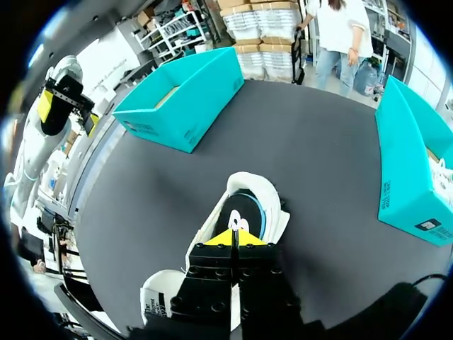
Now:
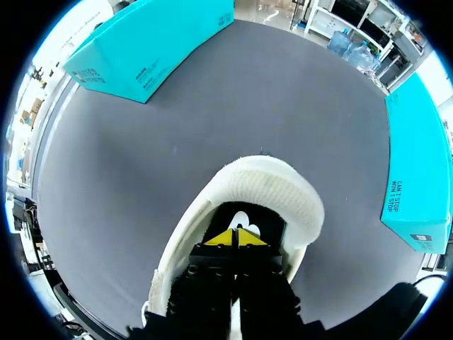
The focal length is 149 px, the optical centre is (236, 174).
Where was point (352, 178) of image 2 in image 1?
[338, 189]
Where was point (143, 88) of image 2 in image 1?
[189, 143]
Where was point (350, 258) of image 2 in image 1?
[348, 255]
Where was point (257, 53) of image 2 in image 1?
[262, 110]
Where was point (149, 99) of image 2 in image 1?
[193, 150]
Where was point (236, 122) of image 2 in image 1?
[251, 164]
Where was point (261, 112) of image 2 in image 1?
[266, 155]
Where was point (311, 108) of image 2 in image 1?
[301, 145]
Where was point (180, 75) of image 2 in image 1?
[212, 133]
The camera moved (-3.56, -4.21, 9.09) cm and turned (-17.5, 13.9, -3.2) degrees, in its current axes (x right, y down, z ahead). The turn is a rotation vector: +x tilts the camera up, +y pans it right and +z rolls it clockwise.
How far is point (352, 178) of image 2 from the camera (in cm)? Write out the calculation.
In image 1: (338, 189)
Lens distortion: too large to triangulate
Depth by eye ≈ 15.7 cm
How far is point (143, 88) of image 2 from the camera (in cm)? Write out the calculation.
In image 1: (189, 143)
Lens distortion: too large to triangulate
Depth by eye ≈ 15.5 cm
